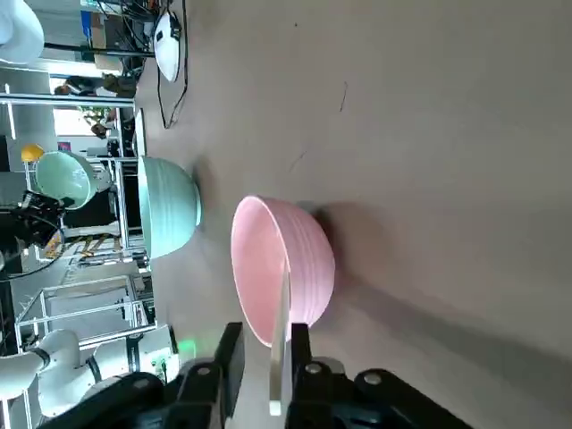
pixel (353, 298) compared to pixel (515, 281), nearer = pixel (515, 281)
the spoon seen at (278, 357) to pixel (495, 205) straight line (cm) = 12
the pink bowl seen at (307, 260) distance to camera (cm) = 23
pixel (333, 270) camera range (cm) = 26
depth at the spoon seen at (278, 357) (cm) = 13
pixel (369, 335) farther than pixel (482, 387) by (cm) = 7
